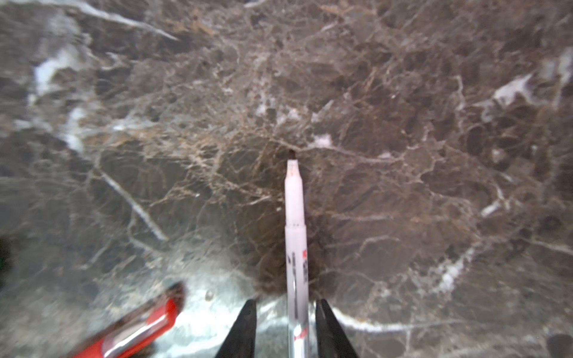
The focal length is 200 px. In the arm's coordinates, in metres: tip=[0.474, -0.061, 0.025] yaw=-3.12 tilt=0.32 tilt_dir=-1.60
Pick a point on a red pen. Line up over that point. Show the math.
Red pen: at (136, 333)
Spot straight below the gripper: (282, 281)
Offset right in the picture ~ -0.070 m
Offset up in the picture ~ -0.019 m
Picture right, in the arm's axes = (cos(yaw), sin(yaw)) = (cos(-3.12), sin(-3.12)) = (-1.000, -0.022)
Picture up, in the arm's axes = (-sin(yaw), cos(yaw)) = (0.022, -1.000)
Move = offset right * picture right + offset up * picture up = -0.070 * (-1.000, -0.022) + (-0.019) * (0.022, -1.000) = (0.070, 0.021) m
Goal = tip + move = (0.474, -0.061) + (0.070, 0.021) = (0.544, -0.040) m
Length of the move = sqrt(0.070**2 + 0.021**2) = 0.073 m
Lined up before moving (within 0.02 m)? 0.073 >= 0.02, so no
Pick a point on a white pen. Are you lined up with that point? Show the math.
White pen: at (295, 228)
Spot straight below the gripper: (282, 281)
Offset right in the picture ~ 0.007 m
Offset up in the picture ~ 0.029 m
Picture right, in the arm's axes = (cos(yaw), sin(yaw)) = (cos(-3.12), sin(-3.12)) = (-1.000, -0.022)
Picture up, in the arm's axes = (-sin(yaw), cos(yaw)) = (0.022, -1.000)
Move = offset right * picture right + offset up * picture up = 0.007 * (-1.000, -0.022) + 0.029 * (0.022, -1.000) = (-0.006, -0.029) m
Goal = tip + move = (0.474, -0.061) + (-0.006, -0.029) = (0.468, -0.090) m
Length of the move = sqrt((-0.006)**2 + (-0.029)**2) = 0.030 m
Lined up (within 0.02 m)? 0.030 >= 0.02, so no
